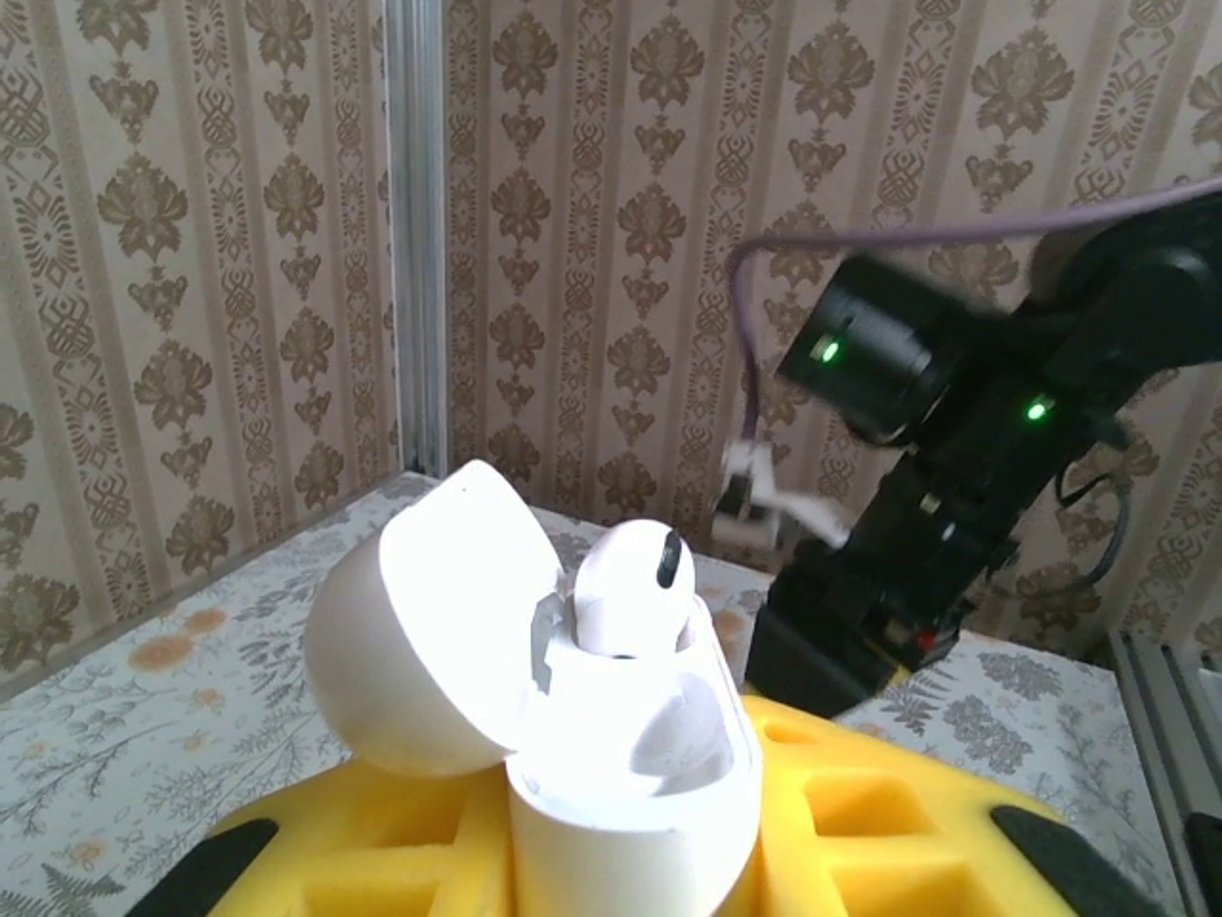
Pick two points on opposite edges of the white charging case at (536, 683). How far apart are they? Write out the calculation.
True size ≈ 4.1 cm
Endpoints: (382, 533), (735, 879)
Apparent size = √((735 − 382)² + (879 − 533)²) = 494 px
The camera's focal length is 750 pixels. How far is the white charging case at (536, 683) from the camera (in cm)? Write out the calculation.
Distance = focal length × true size / apparent size = 750 × 4.1 / 494 = 6.2 cm
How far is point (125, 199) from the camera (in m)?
0.519
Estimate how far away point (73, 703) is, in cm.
48.5
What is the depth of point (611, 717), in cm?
6.9
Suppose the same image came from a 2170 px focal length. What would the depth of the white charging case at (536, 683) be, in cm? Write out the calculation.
Distance = focal length × true size / apparent size = 2170 × 4.1 / 494 = 18.0 cm
